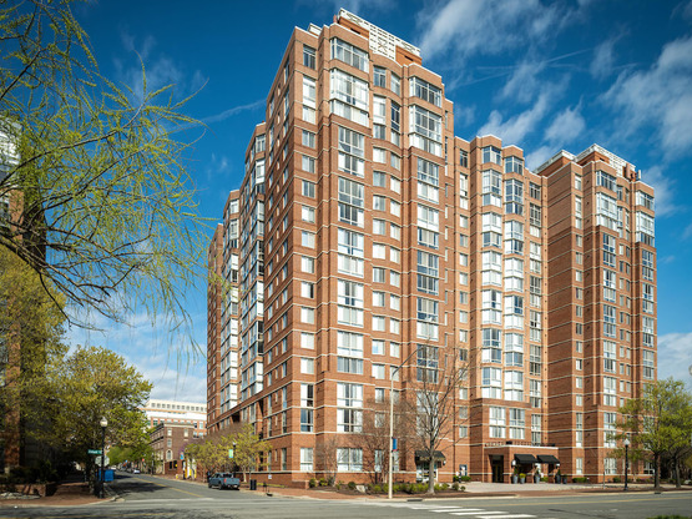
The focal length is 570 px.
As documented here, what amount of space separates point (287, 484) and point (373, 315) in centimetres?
1904

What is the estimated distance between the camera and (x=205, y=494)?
41981mm

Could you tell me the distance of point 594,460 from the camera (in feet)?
255

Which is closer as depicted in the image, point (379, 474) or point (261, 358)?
point (379, 474)

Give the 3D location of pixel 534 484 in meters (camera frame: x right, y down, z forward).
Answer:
(23.53, 28.10, 71.33)

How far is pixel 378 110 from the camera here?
6769 cm

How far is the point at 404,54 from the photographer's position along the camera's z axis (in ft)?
251

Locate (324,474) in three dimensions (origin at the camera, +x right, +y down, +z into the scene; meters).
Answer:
(-2.00, 20.40, 54.55)

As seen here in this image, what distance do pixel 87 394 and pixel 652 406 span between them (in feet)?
198

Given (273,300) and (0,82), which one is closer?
(0,82)

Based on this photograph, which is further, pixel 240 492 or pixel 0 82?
pixel 240 492

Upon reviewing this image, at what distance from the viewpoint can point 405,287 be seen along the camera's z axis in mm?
64948

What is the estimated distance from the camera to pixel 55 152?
620 centimetres

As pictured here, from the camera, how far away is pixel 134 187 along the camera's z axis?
6.40 meters

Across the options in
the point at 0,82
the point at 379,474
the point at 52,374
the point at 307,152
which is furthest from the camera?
the point at 307,152

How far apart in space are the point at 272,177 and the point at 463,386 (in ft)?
119

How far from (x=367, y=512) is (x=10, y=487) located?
902 inches

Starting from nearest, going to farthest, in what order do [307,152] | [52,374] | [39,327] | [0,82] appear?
[0,82], [39,327], [52,374], [307,152]

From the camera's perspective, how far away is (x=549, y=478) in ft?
255

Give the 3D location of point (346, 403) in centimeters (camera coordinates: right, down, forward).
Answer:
(1, 1437, 5736)

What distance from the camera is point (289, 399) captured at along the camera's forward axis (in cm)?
5899

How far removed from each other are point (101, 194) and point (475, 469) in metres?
79.0

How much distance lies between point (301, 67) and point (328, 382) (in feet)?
114
